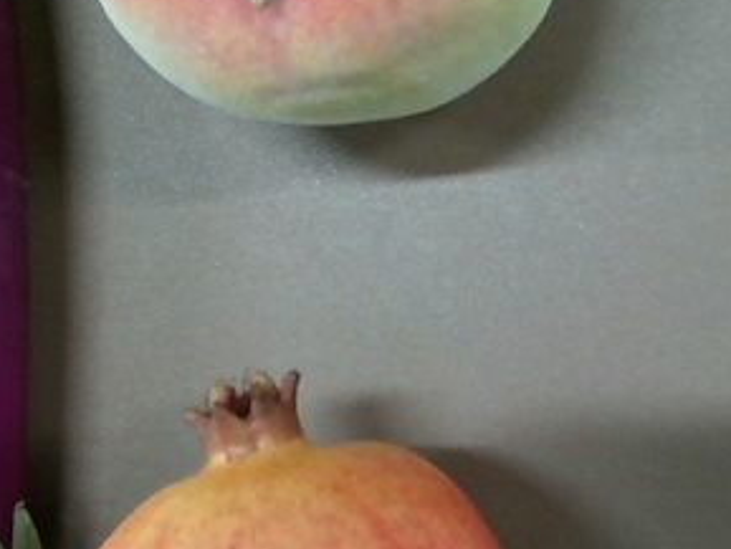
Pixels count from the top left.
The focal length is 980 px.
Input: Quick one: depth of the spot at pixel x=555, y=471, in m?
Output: 0.192
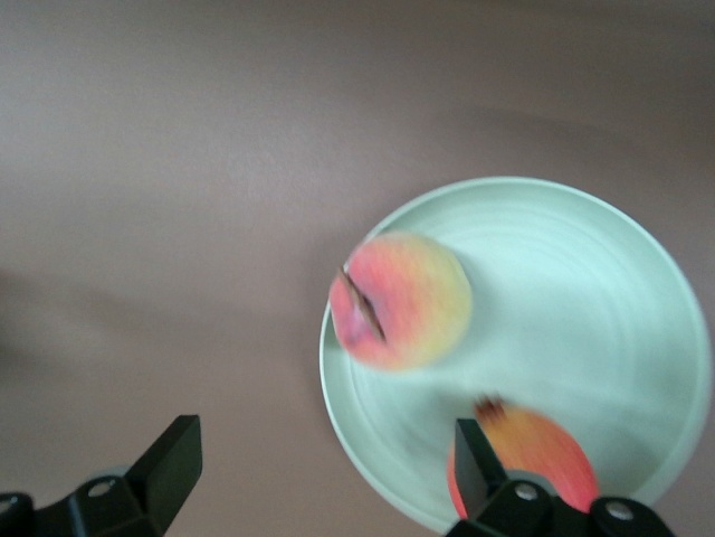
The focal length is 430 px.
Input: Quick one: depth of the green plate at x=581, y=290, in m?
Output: 0.277
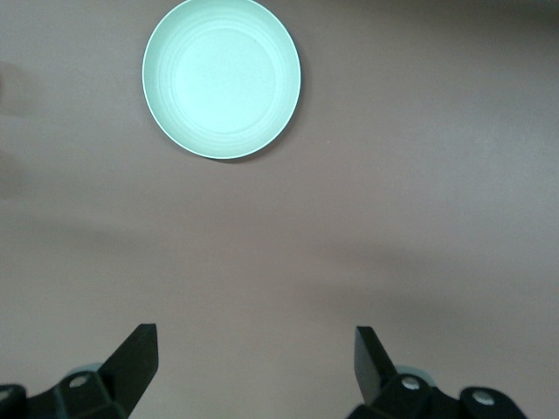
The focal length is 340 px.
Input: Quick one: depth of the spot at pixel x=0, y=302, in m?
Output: 0.569
